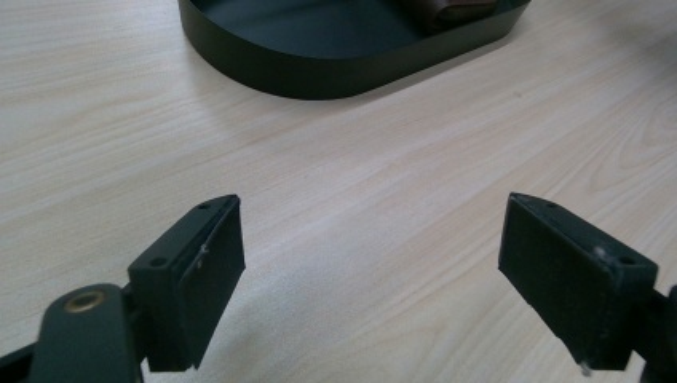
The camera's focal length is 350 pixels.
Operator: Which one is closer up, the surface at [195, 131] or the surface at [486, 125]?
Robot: the surface at [195, 131]
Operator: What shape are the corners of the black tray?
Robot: Rounded
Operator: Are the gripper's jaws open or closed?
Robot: Open
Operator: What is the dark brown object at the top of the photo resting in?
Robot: The dark brown object is in a black tray.
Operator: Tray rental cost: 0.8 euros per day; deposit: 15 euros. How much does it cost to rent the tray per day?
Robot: Renting the tray costs 0.8 euros per day.
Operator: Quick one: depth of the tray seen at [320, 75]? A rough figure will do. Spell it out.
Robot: nineteen centimetres
